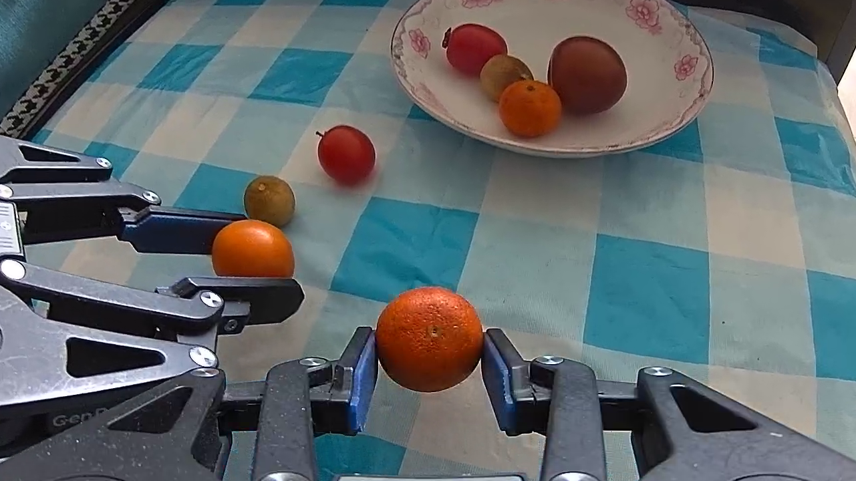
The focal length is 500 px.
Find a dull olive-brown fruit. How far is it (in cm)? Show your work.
Position in the image: (503, 69)
Edges: (481, 88), (522, 61)
Apparent span = √((522 - 481)² + (88 - 61)²) = 49 px
Actual span ≈ 2.7 cm
Depth = focal length × actual span / apparent span = 500 × 2.7 / 49 = 27.6 cm
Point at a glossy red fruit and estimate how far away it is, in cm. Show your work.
Position in the image: (347, 151)
Edges: (346, 125), (346, 185)
Apparent span = 185 - 125 = 60 px
Actual span ≈ 3.0 cm
Depth = focal length × actual span / apparent span = 500 × 3.0 / 60 = 25.0 cm
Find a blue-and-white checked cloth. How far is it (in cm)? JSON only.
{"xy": [722, 254], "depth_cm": 20.6}
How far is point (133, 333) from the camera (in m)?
0.117
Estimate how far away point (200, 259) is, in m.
0.234
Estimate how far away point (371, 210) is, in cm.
24.4
